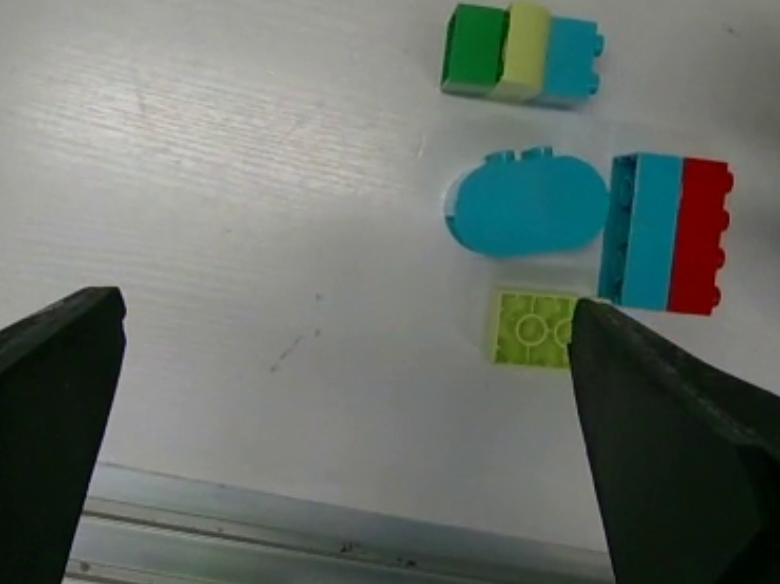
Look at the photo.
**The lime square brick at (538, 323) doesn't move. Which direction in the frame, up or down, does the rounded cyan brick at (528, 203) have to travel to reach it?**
Down

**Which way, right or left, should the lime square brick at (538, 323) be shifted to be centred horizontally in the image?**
Left

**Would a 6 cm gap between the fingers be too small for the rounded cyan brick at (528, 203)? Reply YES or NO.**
NO

